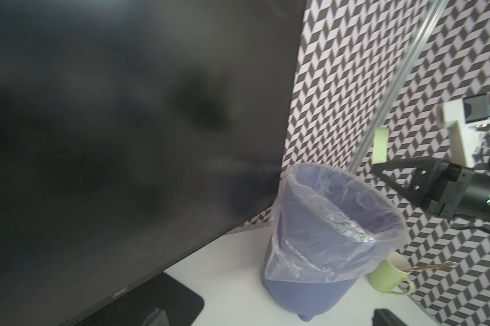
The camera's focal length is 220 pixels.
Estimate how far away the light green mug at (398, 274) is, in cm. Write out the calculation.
Physical size ≈ 10.8 cm
Edge pixels: (381, 292), (409, 264)
Apparent size = √((409 − 381)² + (292 − 264)²) = 40 px
Distance = focal length × physical size / apparent size = 220 × 10.8 / 40 = 59.4 cm
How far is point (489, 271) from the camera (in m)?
0.563
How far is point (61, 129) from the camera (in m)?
0.157
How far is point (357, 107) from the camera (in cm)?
70.5
